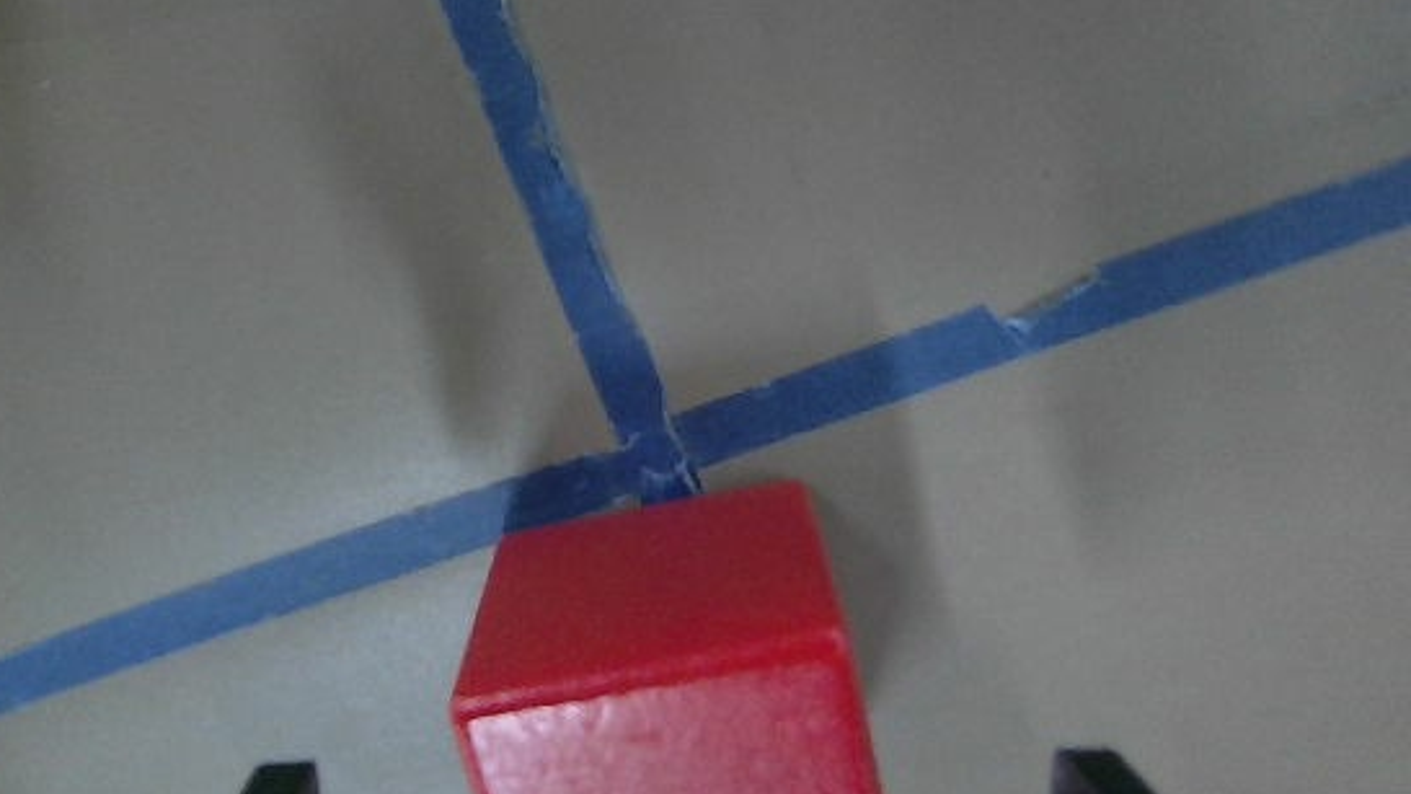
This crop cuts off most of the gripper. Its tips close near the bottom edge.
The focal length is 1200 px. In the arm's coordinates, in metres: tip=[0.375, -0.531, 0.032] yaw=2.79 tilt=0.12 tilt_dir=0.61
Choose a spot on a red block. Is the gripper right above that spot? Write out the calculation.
Red block: at (662, 712)
Going straight down, the gripper lands at: (677, 782)
Error right in the image ≈ -0.002 m
Error up in the image ≈ 0.016 m
Image right, in the arm's axes = (cos(yaw), sin(yaw)) = (cos(2.79), sin(2.79)) = (-0.939, 0.344)
Image up, in the arm's axes = (-sin(yaw), cos(yaw)) = (-0.344, -0.939)
Move = error right * image right + error up * image up = -0.002 * (-0.939, 0.344) + 0.016 * (-0.344, -0.939) = (-0.004, -0.016) m
New position = tip + move = (0.375, -0.531) + (-0.004, -0.016) = (0.371, -0.547) m
Length of the move = sqrt((-0.004)^2 + (-0.016)^2) = 0.016 m
Lined up (within 0.02 m)? 0.016 < 0.02, so yes
